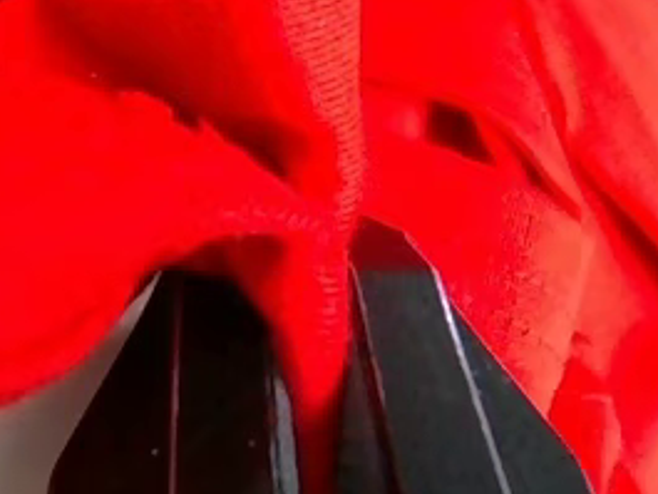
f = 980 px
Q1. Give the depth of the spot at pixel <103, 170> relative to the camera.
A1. 63 mm.

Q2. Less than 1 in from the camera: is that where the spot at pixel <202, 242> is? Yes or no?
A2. No.

